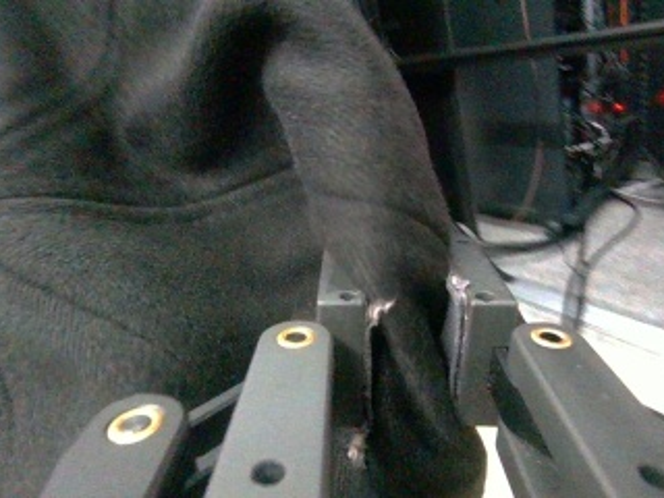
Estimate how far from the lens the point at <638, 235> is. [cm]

156.9

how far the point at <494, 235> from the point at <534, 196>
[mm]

220

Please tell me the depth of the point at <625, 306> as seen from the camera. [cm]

131.8

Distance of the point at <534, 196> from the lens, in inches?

68.9

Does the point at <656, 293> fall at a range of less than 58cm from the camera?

nope

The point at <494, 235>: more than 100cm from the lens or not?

yep

